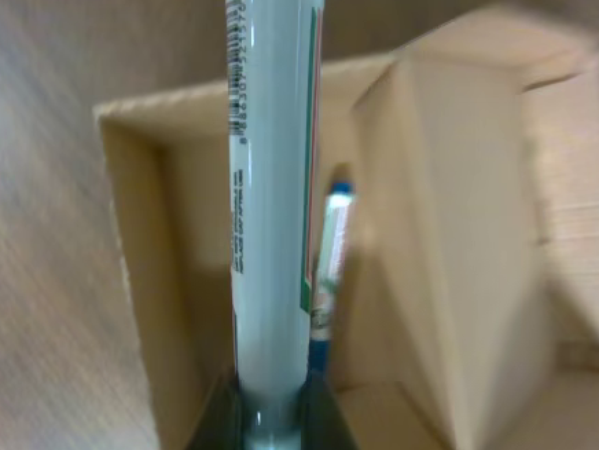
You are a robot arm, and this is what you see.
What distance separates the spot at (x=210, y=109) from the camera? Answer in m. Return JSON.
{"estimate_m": 0.225}

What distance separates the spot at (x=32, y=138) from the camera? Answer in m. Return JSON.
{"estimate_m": 0.281}

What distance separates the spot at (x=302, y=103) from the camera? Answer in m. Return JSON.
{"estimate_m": 0.076}

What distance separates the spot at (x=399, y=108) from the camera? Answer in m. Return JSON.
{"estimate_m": 0.206}

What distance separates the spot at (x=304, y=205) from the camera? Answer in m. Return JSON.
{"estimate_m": 0.079}

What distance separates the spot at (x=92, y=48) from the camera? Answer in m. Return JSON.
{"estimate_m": 0.281}

